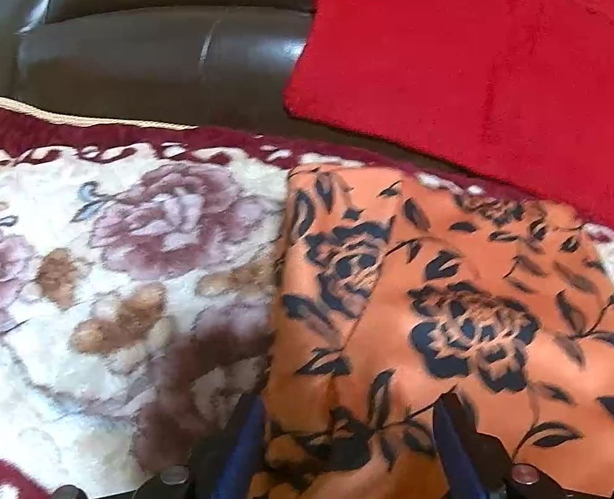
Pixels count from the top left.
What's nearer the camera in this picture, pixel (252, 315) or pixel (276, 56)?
pixel (252, 315)
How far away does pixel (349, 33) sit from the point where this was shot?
0.372 metres
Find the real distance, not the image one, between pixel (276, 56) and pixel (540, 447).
0.411 metres
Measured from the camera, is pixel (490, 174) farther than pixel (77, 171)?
yes
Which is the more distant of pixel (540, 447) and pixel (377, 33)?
pixel (377, 33)
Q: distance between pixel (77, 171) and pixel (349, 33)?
0.312 metres
